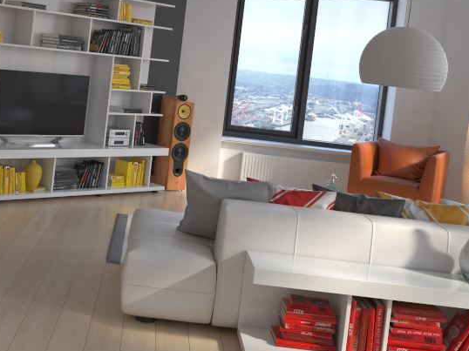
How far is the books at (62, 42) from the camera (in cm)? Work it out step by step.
Edges: (41, 39), (83, 44)
True size ≈ 42.6 cm
Apparent size = √((83 − 41)² + (44 − 39)²) = 42 px
Focal length ≈ 770 px
Depth = focal length × true size / apparent size = 770 × 42.6 / 42 = 781.0 cm
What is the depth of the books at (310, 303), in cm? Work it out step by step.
Edges: (289, 305), (333, 312)
True size ≈ 23.3 cm
Apparent size = √((333 − 289)² + (312 − 305)²) = 45 px
Depth = focal length × true size / apparent size = 770 × 23.3 / 45 = 398.7 cm
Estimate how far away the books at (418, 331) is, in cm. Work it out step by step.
Edges: (389, 328), (442, 333)
True size ≈ 27.7 cm
Apparent size = √((442 − 389)² + (333 − 328)²) = 53 px
Depth = focal length × true size / apparent size = 770 × 27.7 / 53 = 402.4 cm
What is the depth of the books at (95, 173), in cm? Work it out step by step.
Edges: (93, 159), (93, 188)
True size ≈ 29.1 cm
Apparent size = 188 − 159 = 29 px
Depth = focal length × true size / apparent size = 770 × 29.1 / 29 = 772.7 cm
